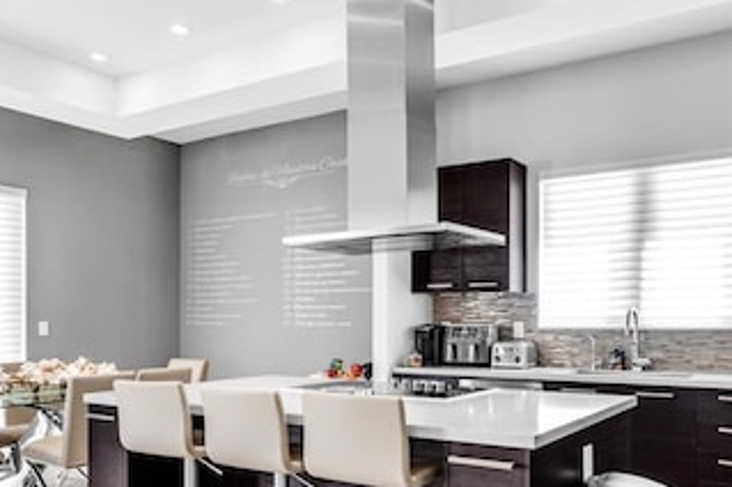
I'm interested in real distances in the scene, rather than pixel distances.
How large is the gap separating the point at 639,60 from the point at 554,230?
1268mm

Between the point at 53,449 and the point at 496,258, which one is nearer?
the point at 53,449

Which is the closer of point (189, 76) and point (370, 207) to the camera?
point (370, 207)

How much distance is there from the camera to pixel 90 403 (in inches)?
130

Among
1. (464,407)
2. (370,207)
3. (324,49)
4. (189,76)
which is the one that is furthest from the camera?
(189,76)

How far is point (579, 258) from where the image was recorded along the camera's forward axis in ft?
16.7

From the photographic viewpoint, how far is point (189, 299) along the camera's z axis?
744 cm

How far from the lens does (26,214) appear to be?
20.2 ft

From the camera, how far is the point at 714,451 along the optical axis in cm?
395

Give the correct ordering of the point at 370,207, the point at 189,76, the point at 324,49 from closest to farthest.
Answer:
the point at 370,207
the point at 324,49
the point at 189,76

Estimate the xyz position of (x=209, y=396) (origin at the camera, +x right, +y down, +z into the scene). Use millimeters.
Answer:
(-590, 581, 2624)

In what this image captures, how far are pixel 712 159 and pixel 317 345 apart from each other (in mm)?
3503

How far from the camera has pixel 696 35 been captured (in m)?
4.81

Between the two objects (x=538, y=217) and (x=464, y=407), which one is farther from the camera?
(x=538, y=217)

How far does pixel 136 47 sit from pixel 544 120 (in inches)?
122

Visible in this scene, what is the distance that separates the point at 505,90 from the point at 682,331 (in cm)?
223

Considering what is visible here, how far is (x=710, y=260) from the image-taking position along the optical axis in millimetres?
4582

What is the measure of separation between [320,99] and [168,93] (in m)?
1.22

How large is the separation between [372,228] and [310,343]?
2.98 m

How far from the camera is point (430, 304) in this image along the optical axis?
5823 mm

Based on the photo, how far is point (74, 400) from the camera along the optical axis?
13.5 feet

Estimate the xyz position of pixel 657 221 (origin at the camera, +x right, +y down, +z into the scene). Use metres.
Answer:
(1.96, -0.13, 4.80)

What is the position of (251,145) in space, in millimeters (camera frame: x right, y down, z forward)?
(-1117, -918, 7069)
